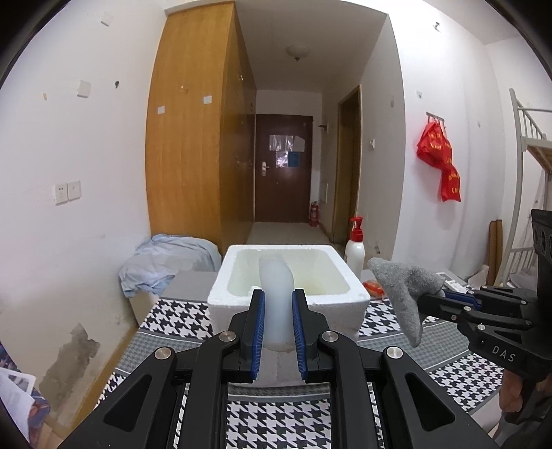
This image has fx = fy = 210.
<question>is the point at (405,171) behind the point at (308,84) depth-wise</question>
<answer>No.</answer>
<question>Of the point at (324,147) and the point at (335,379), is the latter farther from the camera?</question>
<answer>No.</answer>
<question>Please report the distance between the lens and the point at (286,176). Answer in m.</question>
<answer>About 3.78m.</answer>
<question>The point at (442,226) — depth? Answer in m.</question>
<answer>About 1.36m.</answer>
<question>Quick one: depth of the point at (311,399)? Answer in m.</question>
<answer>About 0.24m.</answer>
